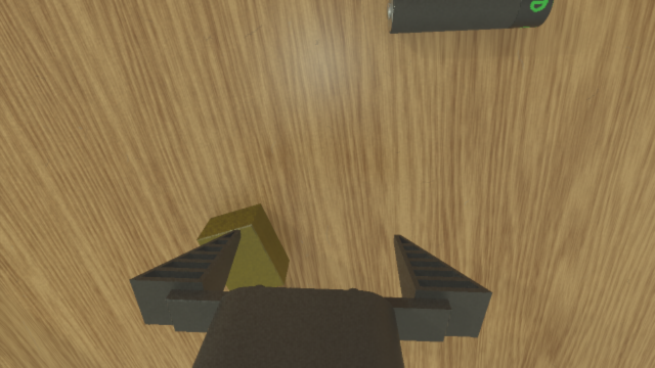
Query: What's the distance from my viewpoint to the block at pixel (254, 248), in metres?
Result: 0.190 metres
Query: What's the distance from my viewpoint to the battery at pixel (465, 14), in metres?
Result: 0.137 metres
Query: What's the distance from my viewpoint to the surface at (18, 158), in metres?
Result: 0.195 metres
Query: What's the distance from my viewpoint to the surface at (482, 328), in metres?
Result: 0.248 metres
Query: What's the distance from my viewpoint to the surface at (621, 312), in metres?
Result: 0.235 metres
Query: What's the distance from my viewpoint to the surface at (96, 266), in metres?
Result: 0.233 metres
